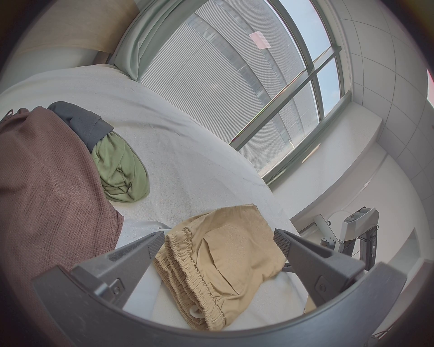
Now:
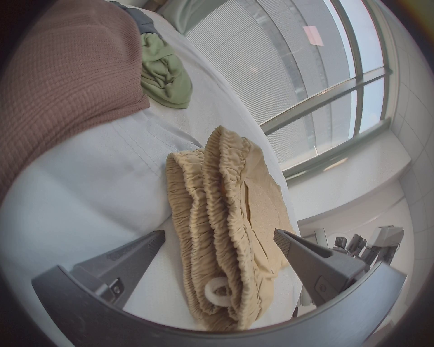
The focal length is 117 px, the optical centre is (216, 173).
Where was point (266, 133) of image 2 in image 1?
[239, 148]
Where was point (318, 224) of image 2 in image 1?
[314, 211]
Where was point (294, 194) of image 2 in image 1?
[280, 195]
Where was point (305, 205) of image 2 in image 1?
[295, 200]
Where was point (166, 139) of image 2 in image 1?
[142, 237]
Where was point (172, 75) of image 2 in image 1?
[129, 180]
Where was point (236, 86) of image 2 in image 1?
[197, 115]
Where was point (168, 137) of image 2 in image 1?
[143, 234]
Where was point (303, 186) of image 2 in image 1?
[288, 183]
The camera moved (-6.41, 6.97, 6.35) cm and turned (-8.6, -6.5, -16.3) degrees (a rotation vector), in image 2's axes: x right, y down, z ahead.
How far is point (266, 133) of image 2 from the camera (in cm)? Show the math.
Match in image 1: (239, 148)
Lens distortion: small
With the camera's turn undone = (239, 148) rotated by (8.6, 6.5, 16.3) degrees = (264, 138)
Parallax in y = 138 - 133 = 5 px, too small to triangulate
Depth ≈ 135.3 cm
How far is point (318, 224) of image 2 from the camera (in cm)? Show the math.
Match in image 1: (314, 211)
Lens distortion: too large to triangulate
Depth ≈ 171.0 cm
